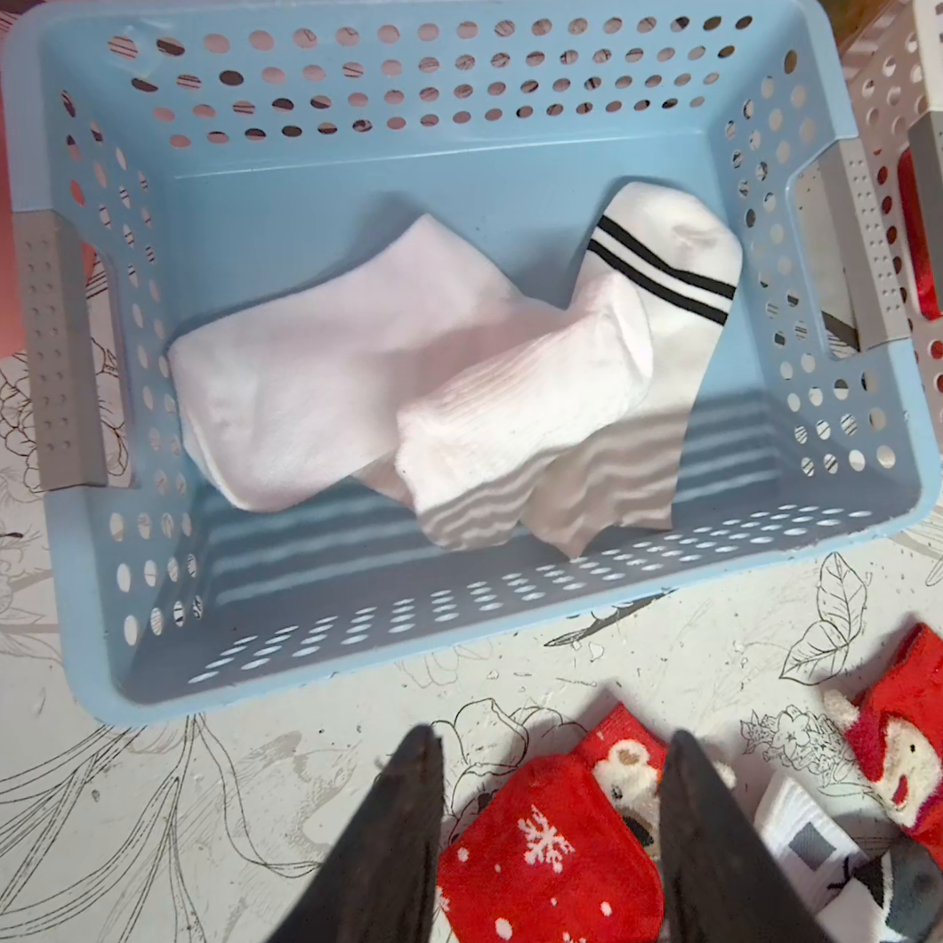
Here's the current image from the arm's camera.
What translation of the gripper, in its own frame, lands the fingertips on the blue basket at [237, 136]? Measured from the fingertips in gripper coordinates, the blue basket at [237, 136] lies 13.4 cm to the left, 7.5 cm up and 21.5 cm forward.
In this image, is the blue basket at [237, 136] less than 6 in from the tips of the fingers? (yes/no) No.
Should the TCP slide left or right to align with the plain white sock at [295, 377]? My answer: left.
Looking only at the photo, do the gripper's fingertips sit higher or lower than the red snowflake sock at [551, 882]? In the photo, the gripper's fingertips appear higher than the red snowflake sock at [551, 882].
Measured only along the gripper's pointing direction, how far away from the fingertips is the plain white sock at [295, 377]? About 17.0 cm.
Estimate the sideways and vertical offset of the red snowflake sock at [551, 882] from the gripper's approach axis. You'd move 0.1 cm to the left and 16.8 cm down.
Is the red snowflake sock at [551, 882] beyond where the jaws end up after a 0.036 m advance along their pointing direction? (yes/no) Yes.
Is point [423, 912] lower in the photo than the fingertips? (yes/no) Yes.
